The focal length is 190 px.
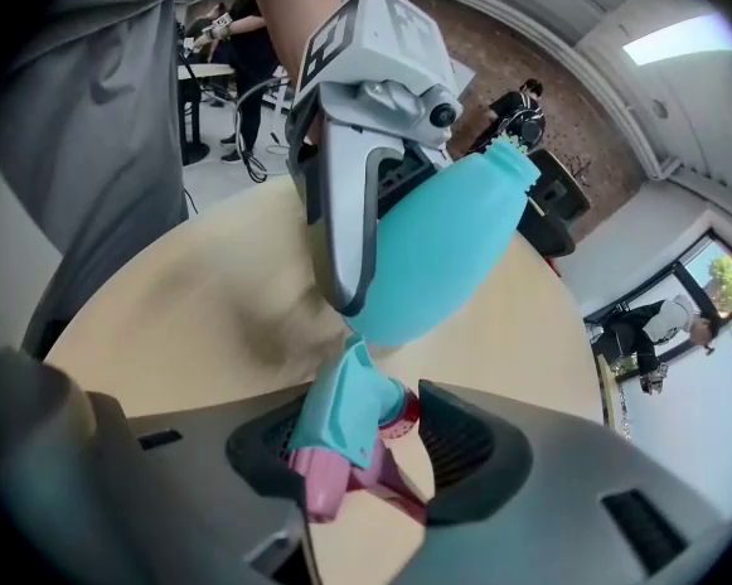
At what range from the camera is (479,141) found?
54.02 inches

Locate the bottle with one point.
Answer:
(449, 259)

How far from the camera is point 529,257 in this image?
20.44 inches

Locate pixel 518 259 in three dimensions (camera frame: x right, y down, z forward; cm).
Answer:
(45.2, -9.9, 46.7)

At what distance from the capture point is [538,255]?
0.582 meters

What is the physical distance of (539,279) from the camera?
47.6cm

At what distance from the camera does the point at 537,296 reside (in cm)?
41.1

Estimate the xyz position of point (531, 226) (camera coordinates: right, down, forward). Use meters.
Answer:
(0.678, -0.274, 0.606)

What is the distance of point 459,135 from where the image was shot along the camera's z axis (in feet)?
6.326

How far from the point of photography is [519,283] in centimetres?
39.9

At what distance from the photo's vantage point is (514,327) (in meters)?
0.304
